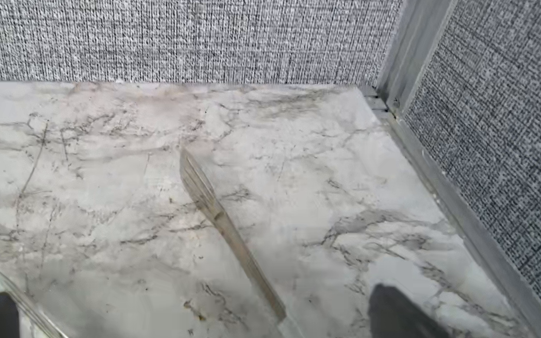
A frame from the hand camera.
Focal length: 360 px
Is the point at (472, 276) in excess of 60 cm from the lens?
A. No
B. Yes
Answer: A
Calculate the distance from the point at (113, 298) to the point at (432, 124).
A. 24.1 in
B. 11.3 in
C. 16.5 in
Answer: C
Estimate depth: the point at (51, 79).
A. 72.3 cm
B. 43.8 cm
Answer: B
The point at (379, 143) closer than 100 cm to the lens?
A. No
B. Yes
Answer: B
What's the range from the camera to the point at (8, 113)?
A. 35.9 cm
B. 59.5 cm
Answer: A
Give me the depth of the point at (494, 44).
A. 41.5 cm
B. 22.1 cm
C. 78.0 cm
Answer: A
